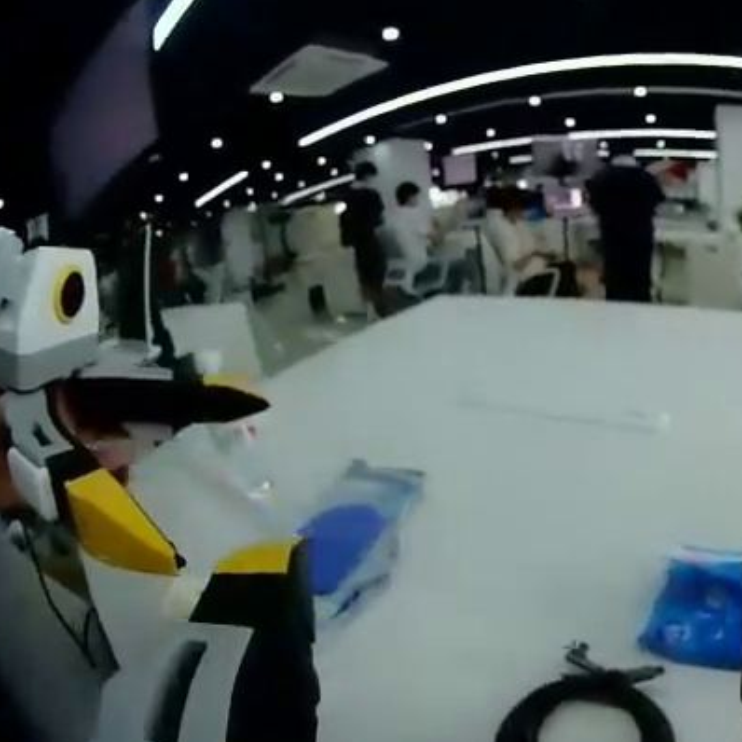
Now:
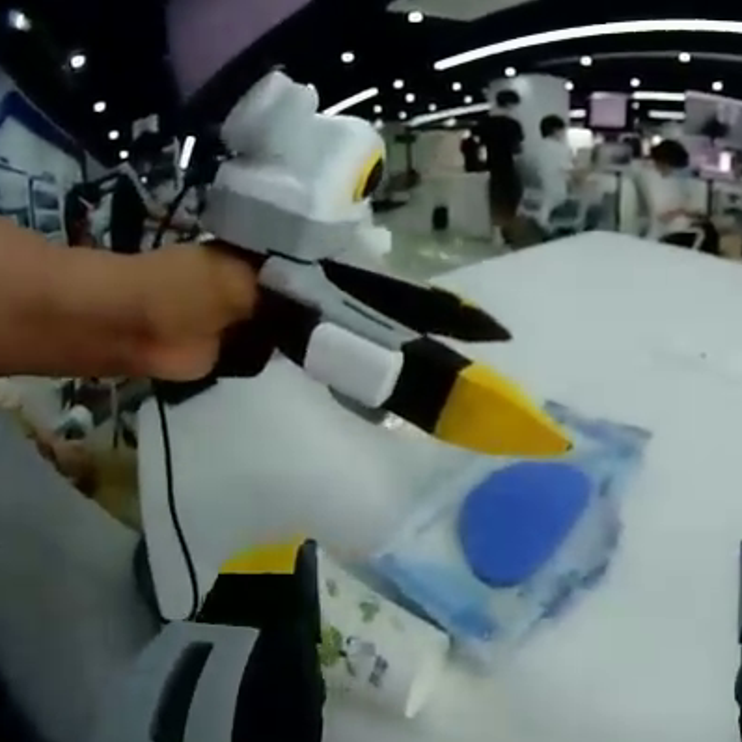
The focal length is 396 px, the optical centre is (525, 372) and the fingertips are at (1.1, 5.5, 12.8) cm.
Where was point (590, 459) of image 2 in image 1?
[379, 498]
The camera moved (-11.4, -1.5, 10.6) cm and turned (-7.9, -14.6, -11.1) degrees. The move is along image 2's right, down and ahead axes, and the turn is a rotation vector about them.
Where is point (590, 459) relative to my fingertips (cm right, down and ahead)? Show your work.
Same point in image 1: (379, 498)
Lens distortion: too large to triangulate
Depth ≈ 29.7 cm
Right of the camera ≈ 5.0 cm
Down from the camera ≈ 6.7 cm
Offset = (right, down, depth) − fingertips = (5.0, 6.7, 29.7) − (1.1, 5.5, 12.8) = (3.9, 1.2, 16.9) cm
Is that point where the fingertips would close? no
